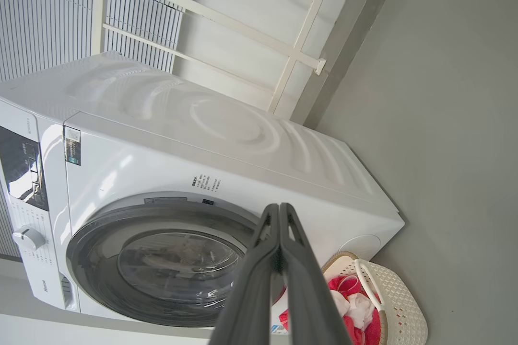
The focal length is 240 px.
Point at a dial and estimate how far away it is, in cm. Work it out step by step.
Position in the image: (28, 238)
Opposite edges: (19, 228), (38, 248)
Size in pixels = sqrt((38 - 19)^2 + (248 - 228)^2) = 28 px
Real size ≈ 5.7 cm
Distance = focal length * real size / size in pixels = 240 * 5.7 / 28 = 48.9 cm
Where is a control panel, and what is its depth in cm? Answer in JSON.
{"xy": [20, 168], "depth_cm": 40.1}
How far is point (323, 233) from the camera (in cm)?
54.8
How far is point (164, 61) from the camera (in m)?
1.254
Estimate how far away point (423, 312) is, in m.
0.481
